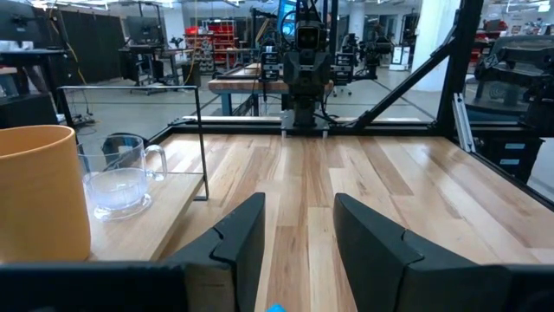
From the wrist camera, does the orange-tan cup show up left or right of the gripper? left
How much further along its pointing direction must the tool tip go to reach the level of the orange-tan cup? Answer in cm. 9.0
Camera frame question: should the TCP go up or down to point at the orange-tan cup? down
